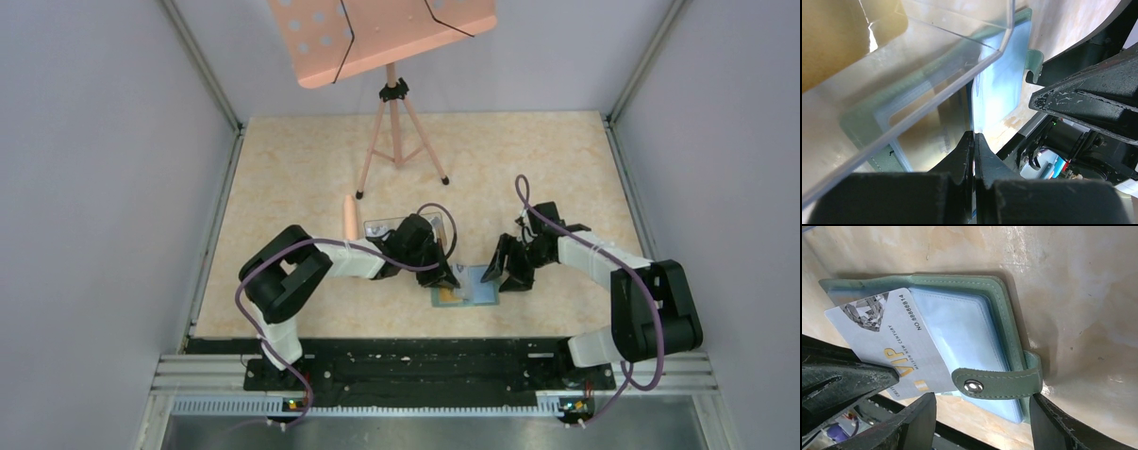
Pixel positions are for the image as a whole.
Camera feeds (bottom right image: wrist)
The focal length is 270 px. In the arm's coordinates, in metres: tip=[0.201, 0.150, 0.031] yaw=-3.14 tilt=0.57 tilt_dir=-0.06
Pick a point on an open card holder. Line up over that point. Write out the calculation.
Open card holder: at (1001, 310)
Where the gripper would land: (1002, 372)
Error right in the picture ≈ 0.001 m
Error up in the picture ≈ 0.051 m
Picture right, in the arm's axes = (cos(yaw), sin(yaw)) = (cos(-3.14), sin(-3.14)) = (-1.000, -0.002)
Picture up, in the arm's axes = (-sin(yaw), cos(yaw)) = (0.002, -1.000)
Move = error right × picture right + error up × picture up = 0.001 × (-1.000, -0.002) + 0.051 × (0.002, -1.000) = (-0.001, -0.051) m
New position = tip + move = (0.201, 0.150) + (-0.001, -0.051) = (0.200, 0.099) m
Distance to move = √((-0.001)² + (-0.051)²) = 0.051 m
Lined up before the move (within 0.02 m)? 0.051 ≥ 0.02, so no
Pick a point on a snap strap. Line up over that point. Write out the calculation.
Snap strap: at (999, 384)
Where the gripper would land: (1002, 372)
Error right in the picture ≈ 0.011 m
Error up in the picture ≈ 0.023 m (measured in the arm's xy plane; from this camera angle, the point appears below the landing spot)
Picture right, in the arm's axes = (cos(yaw), sin(yaw)) = (cos(-3.14), sin(-3.14)) = (-1.000, -0.002)
Picture up, in the arm's axes = (-sin(yaw), cos(yaw)) = (0.002, -1.000)
Move = error right × picture right + error up × picture up = 0.011 × (-1.000, -0.002) + 0.023 × (0.002, -1.000) = (-0.011, -0.023) m
New position = tip + move = (0.201, 0.150) + (-0.011, -0.023) = (0.190, 0.127) m
Distance to move = √((-0.011)² + (-0.023)²) = 0.025 m
Lined up before the move (within 0.02 m)? 0.025 ≥ 0.02, so no
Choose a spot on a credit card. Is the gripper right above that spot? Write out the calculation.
Credit card: at (888, 340)
Where the gripper would land: (1002, 372)
Error right in the picture ≈ -0.067 m
Error up in the picture ≈ 0.010 m
Picture right, in the arm's axes = (cos(yaw), sin(yaw)) = (cos(-3.14), sin(-3.14)) = (-1.000, -0.002)
Picture up, in the arm's axes = (-sin(yaw), cos(yaw)) = (0.002, -1.000)
Move = error right × picture right + error up × picture up = -0.067 × (-1.000, -0.002) + 0.010 × (0.002, -1.000) = (0.067, -0.010) m
New position = tip + move = (0.201, 0.150) + (0.067, -0.010) = (0.268, 0.140) m
Distance to move = √(0.067² + (-0.010)²) = 0.068 m
Lined up (within 0.02 m)? 0.068 ≥ 0.02, so no
